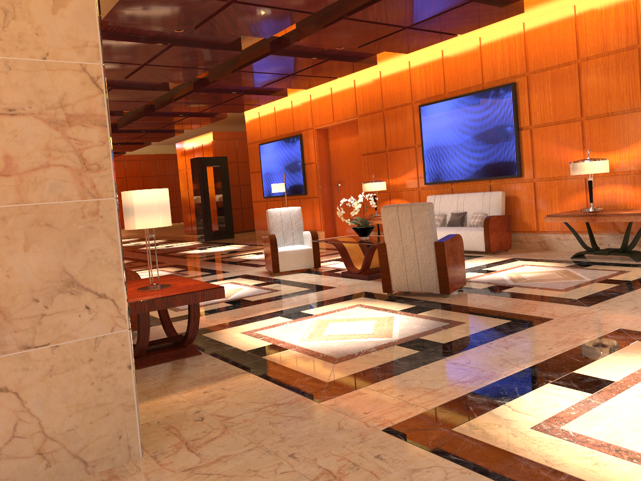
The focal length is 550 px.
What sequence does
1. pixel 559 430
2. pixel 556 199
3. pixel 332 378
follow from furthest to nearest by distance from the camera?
1. pixel 556 199
2. pixel 332 378
3. pixel 559 430

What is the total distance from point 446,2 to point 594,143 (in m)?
2.90

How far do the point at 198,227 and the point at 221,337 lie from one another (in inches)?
487

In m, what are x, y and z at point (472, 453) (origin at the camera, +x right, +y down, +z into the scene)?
(0.64, 0.98, 2.33)

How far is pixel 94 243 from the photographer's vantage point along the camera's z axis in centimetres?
243

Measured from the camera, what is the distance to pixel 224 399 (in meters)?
3.21

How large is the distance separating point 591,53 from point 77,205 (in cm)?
732

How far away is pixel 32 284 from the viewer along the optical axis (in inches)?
90.1

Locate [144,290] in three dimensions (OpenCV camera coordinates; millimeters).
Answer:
(-1281, 523, 4031)

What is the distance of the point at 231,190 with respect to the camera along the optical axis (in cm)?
1908

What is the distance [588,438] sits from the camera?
7.77 ft

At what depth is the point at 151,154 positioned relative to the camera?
89.4ft

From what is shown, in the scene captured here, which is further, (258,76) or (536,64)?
(258,76)

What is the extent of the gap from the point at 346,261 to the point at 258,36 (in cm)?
321

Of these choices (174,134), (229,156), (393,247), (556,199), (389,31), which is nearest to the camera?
(393,247)

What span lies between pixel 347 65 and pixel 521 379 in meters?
7.32

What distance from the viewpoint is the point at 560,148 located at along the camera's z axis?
26.3 ft

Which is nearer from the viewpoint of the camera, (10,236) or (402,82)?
(10,236)

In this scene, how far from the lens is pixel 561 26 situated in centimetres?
785

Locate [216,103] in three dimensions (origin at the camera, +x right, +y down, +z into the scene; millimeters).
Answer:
(-2265, -2503, 12052)

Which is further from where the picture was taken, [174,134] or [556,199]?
[174,134]

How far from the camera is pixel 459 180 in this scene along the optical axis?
9.49 m

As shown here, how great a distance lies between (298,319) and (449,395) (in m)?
2.33
